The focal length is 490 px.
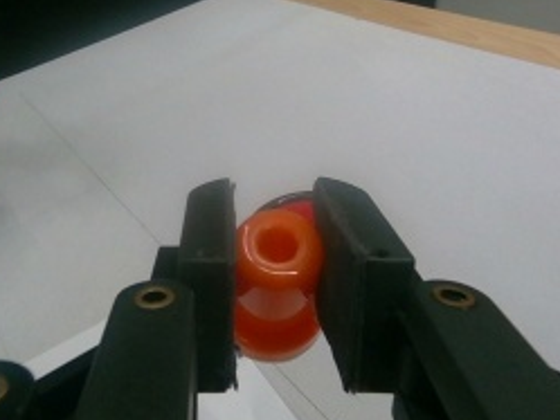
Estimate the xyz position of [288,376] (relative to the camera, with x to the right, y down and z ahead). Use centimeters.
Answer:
(0.3, 6.8, 20.3)

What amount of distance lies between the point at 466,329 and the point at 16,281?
0.832 feet

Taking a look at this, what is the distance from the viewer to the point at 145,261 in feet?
0.845

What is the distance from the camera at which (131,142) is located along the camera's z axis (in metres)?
0.348

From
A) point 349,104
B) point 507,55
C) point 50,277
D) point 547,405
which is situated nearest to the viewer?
point 547,405

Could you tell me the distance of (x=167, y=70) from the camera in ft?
1.415

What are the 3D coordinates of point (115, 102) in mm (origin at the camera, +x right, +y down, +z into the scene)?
(-138, -91, 397)

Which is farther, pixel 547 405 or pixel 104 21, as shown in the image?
pixel 104 21

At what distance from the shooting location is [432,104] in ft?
1.129

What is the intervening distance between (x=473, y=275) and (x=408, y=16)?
35.4 centimetres

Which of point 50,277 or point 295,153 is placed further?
point 295,153

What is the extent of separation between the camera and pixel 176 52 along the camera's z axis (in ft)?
1.499

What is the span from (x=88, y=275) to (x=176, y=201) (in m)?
0.068

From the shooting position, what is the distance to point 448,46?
1.343ft

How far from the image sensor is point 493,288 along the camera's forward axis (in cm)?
22.7

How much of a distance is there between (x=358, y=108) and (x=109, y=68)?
0.248 metres

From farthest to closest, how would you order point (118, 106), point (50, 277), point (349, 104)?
point (118, 106), point (349, 104), point (50, 277)

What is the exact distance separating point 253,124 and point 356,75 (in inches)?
3.87

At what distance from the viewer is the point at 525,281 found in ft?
0.748

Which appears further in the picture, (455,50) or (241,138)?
(455,50)

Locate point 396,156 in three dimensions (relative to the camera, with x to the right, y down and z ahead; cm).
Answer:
(7.0, -3.3, 30.5)

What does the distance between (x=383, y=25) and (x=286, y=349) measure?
416 millimetres

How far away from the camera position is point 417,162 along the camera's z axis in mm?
298
